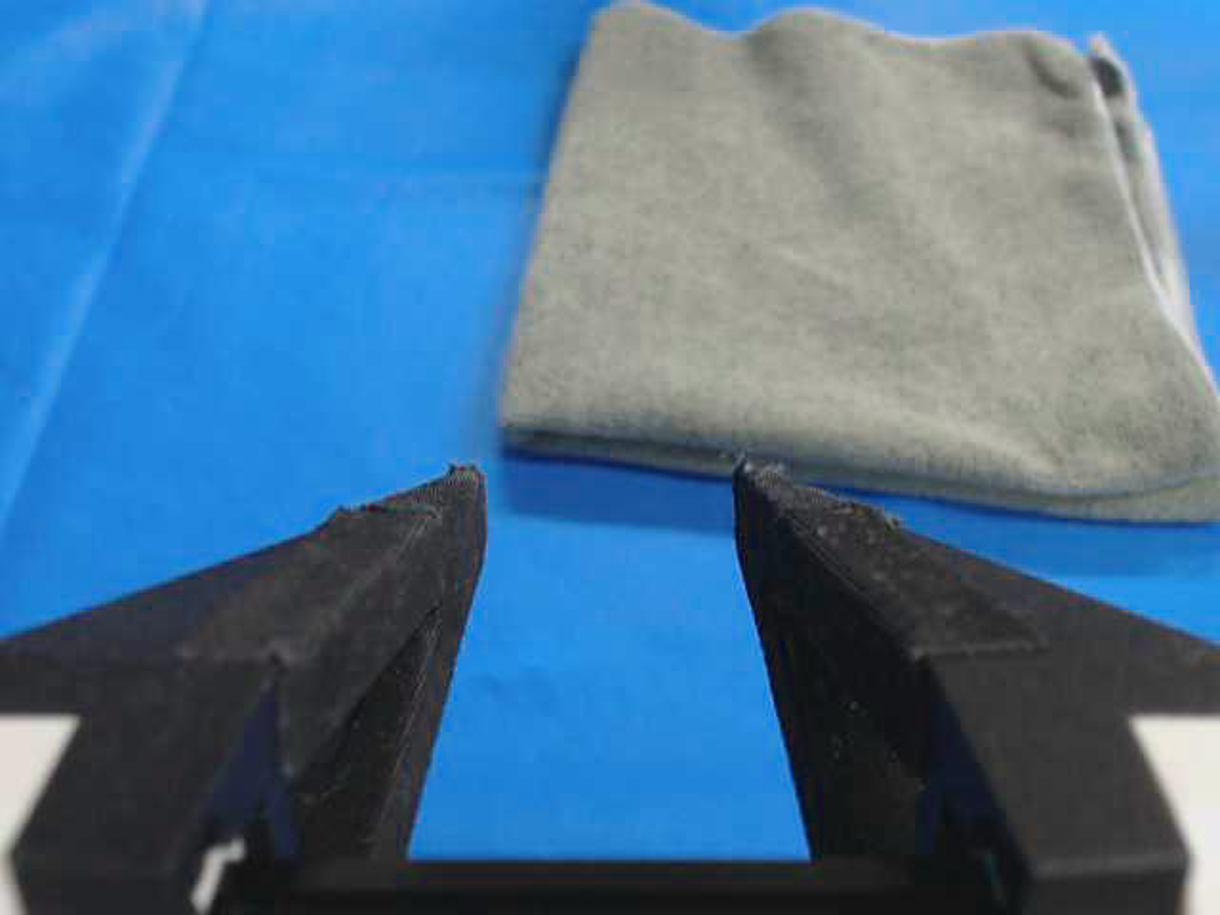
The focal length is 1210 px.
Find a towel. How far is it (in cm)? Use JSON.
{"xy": [858, 267], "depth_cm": 43.9}
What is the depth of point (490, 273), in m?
0.448
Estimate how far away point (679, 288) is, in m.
0.422
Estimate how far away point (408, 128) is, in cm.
50.5
